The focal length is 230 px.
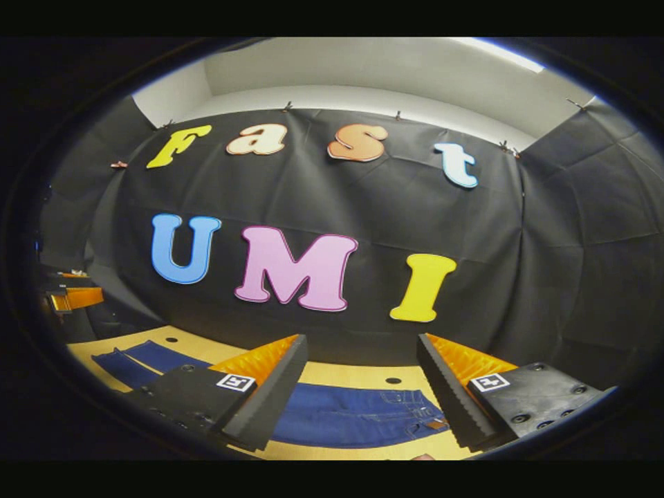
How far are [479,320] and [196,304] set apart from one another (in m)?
0.942

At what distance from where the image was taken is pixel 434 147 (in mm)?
662

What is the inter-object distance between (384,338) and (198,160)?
93.2cm

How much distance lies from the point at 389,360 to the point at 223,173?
0.895 m

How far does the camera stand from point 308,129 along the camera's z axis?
0.697 meters

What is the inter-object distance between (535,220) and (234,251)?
1.042 metres

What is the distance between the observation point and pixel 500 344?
1.838 ft

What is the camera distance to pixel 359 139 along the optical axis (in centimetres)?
68.1

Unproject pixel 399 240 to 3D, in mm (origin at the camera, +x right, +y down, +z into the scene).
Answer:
(193, -29, 612)

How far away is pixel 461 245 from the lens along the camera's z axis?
605 mm

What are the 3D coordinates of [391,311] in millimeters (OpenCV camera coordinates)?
(169, 207, 602)

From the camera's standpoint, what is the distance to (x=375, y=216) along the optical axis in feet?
2.038

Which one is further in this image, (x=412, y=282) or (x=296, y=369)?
(x=412, y=282)

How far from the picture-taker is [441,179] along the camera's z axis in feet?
2.086

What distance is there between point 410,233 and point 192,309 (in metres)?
0.749

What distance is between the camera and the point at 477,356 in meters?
0.082

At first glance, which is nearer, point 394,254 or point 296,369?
point 296,369

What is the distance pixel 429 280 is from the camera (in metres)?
0.601

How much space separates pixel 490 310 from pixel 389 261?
42.4cm

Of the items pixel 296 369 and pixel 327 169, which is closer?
pixel 296 369

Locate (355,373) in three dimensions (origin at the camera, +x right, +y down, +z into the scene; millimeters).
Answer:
(63, 452, 600)
